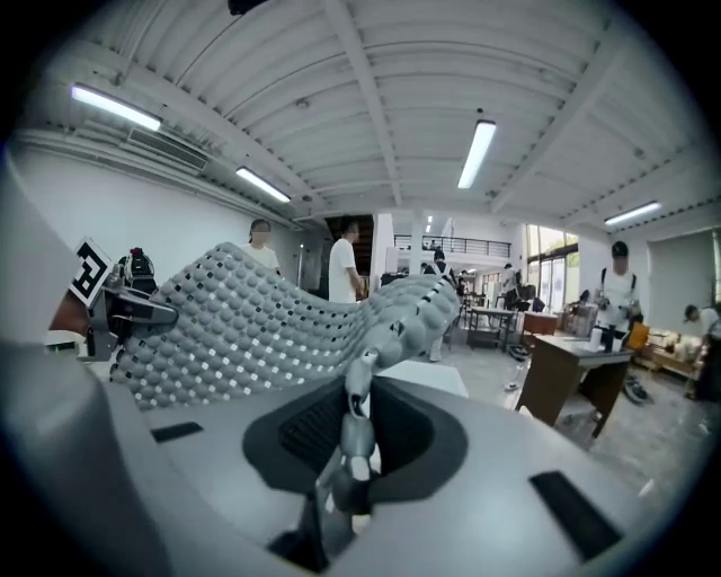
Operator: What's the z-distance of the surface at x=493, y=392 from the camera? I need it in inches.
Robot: The depth is 56.7 inches.
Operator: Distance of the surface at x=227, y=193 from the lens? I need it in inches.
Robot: About 89.8 inches.
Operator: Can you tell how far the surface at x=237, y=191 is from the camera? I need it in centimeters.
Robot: I'd estimate 269.1 centimeters.
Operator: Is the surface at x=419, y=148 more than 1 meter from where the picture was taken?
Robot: yes
